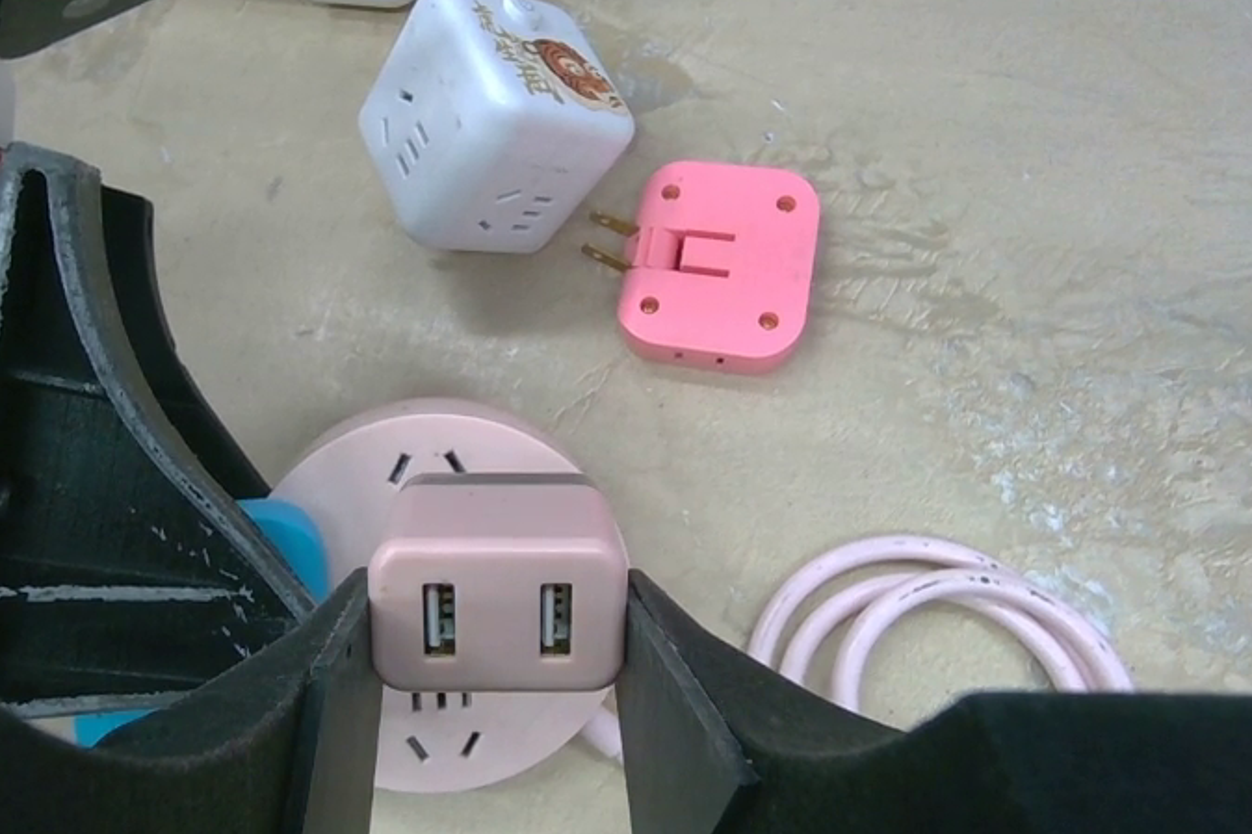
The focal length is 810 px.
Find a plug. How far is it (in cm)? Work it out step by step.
Location: (500, 561)
Edge pixels: (368, 583), (626, 583)
Size in the image = 626 - 368 = 258 px
True size ~ 3.9 cm
Distance from the camera = focal length * true size / size in the image = 810 * 3.9 / 258 = 12.2 cm
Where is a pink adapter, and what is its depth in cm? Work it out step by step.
Location: (725, 229)
Edge pixels: (584, 247), (810, 278)
Size in the image = sqrt((810 - 584)**2 + (278 - 247)**2) = 228 px
True size ~ 6.9 cm
Distance from the camera = focal length * true size / size in the image = 810 * 6.9 / 228 = 24.5 cm
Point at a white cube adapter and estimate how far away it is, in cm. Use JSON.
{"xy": [495, 116], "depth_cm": 21.0}
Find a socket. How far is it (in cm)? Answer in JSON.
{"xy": [461, 738], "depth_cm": 20.6}
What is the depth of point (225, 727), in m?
0.077
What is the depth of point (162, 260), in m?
0.305
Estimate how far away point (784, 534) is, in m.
0.239
